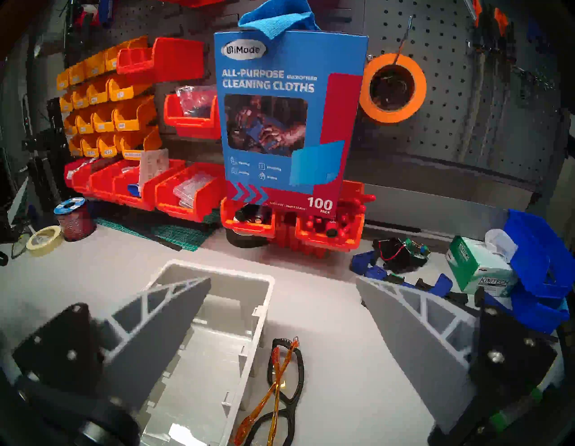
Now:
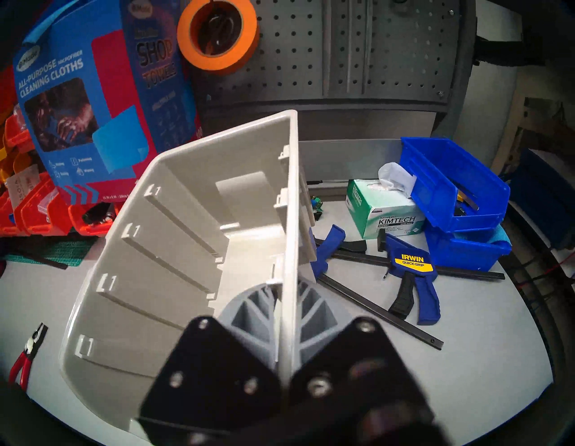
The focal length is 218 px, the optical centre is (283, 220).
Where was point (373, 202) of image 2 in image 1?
[480, 260]
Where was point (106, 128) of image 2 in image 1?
[309, 149]
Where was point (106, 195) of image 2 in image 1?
[274, 201]
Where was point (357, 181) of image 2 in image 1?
[465, 239]
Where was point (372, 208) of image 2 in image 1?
[479, 266]
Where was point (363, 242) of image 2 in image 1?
[465, 295]
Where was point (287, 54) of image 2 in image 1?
[435, 120]
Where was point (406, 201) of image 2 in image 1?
[505, 265]
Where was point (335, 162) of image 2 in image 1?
[451, 218]
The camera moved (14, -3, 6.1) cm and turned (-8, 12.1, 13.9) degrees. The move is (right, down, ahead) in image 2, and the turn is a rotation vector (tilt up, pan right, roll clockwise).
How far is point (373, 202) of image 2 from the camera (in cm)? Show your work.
Same point in image 1: (480, 260)
Lens distortion: too large to triangulate
Estimated depth ≈ 37.5 cm
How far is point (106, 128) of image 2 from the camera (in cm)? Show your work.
Same point in image 1: (309, 149)
Lens distortion: too large to triangulate
Estimated depth ≈ 20.4 cm
